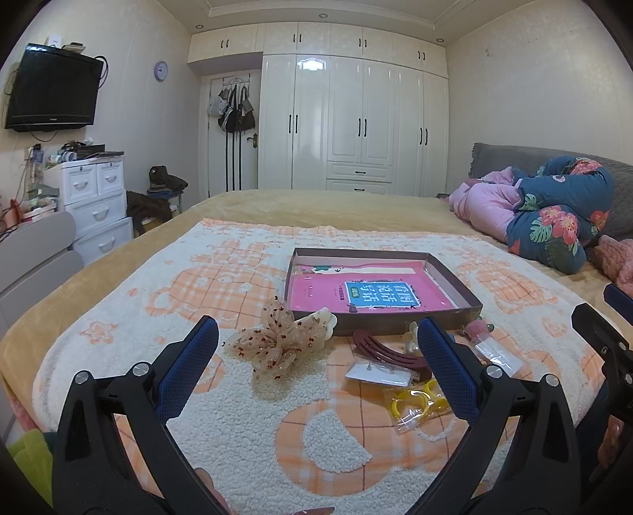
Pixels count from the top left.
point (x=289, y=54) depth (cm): 215
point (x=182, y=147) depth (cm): 249
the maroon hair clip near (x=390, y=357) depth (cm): 26
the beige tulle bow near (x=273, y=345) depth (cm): 25
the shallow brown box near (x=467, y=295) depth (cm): 35
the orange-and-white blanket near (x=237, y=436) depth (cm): 16
